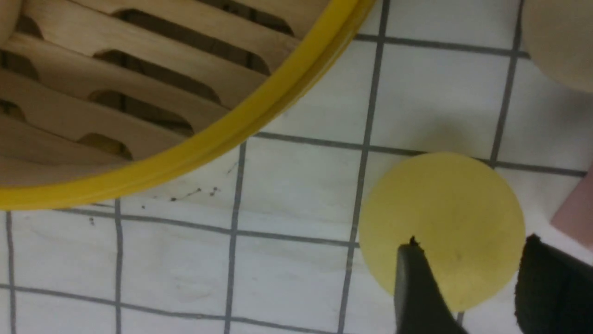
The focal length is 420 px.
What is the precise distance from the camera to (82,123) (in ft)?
0.499

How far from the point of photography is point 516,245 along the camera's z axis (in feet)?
0.442

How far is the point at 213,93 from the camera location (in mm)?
156

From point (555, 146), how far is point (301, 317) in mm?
119

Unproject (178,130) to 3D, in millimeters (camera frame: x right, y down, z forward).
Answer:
(-50, -17, 165)

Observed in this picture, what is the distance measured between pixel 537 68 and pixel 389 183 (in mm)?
71

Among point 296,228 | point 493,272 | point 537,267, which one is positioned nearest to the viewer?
point 537,267

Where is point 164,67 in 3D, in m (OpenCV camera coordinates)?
(-0.051, -0.038, 0.151)

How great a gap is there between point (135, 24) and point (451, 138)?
0.411ft

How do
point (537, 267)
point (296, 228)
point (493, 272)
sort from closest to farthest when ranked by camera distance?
1. point (537, 267)
2. point (493, 272)
3. point (296, 228)

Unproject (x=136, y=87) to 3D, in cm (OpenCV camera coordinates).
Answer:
(-6.1, -3.2, 15.3)

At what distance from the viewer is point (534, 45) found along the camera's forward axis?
13.7 centimetres

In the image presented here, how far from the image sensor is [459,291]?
0.454ft

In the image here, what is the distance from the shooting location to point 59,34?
15.0cm

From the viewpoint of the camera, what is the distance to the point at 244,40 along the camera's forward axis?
14.7 cm

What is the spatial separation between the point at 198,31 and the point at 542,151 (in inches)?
5.24

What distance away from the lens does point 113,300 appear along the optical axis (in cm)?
18.1

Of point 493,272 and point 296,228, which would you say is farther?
point 296,228

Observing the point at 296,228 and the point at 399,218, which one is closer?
the point at 399,218

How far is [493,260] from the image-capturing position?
135 mm

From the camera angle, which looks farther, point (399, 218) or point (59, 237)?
point (59, 237)

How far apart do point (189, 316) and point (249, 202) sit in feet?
0.187

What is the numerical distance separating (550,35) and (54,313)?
218 mm
